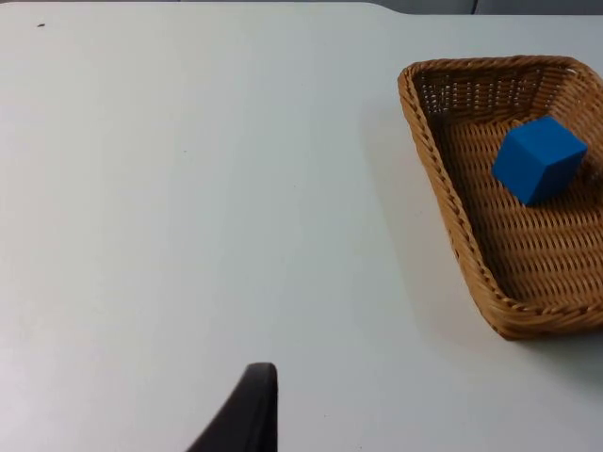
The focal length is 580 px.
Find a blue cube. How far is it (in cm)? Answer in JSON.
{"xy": [537, 158], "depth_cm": 48.8}
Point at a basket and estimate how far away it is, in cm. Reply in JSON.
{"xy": [452, 217], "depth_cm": 44.7}
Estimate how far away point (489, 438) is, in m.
0.400
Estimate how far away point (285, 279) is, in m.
0.477
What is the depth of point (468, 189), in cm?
53.5
